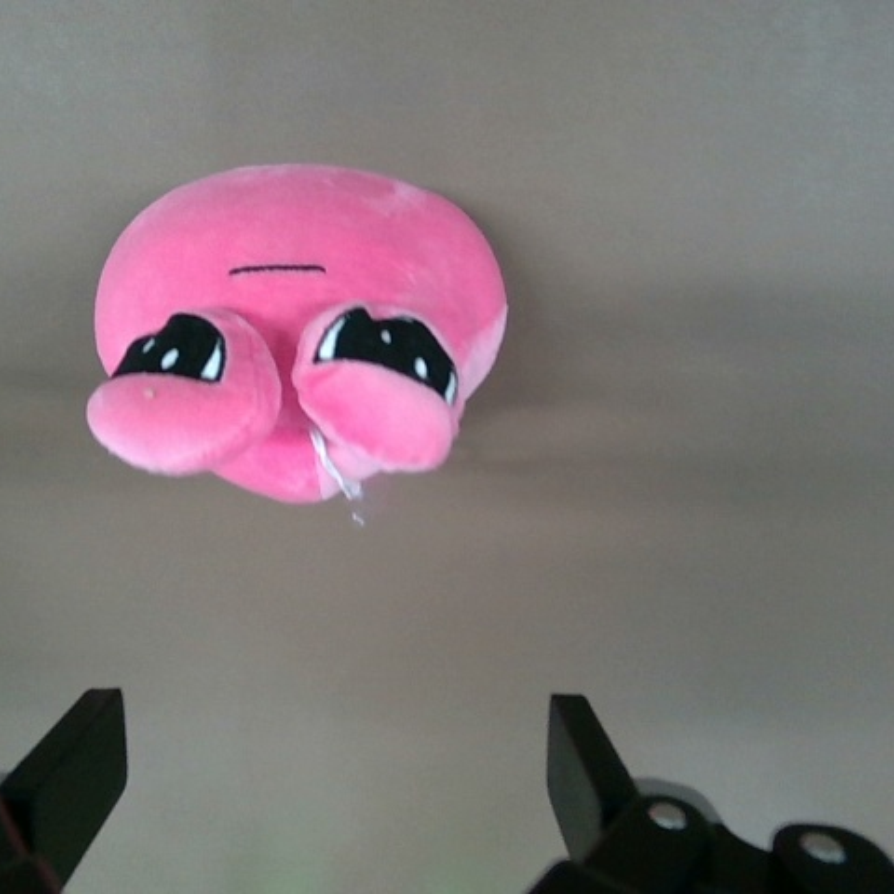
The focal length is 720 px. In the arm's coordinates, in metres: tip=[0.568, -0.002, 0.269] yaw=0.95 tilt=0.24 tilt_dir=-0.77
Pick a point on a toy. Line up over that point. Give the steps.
Toy: pixel (297, 317)
Where the gripper would land: (385, 387)
Offset right in the image ≈ -0.025 m
Offset up in the image ≈ 0.068 m
Image right, in the arm's axes = (cos(yaw), sin(yaw)) = (cos(0.95), sin(0.95)) = (0.582, 0.813)
Image up, in the arm's axes = (-sin(yaw), cos(yaw)) = (-0.813, 0.582)
Move = offset right · image right + offset up · image up = -0.025 · (0.582, 0.813) + 0.068 · (-0.813, 0.582) = (-0.070, 0.019) m
Target = tip + move = (0.568, -0.002) + (-0.070, 0.019) = (0.498, 0.017) m
Distance to move = √((-0.070)² + 0.019²) = 0.073 m
Lined up to begin with (within 0.02 m)? 0.073 ≥ 0.02, so no
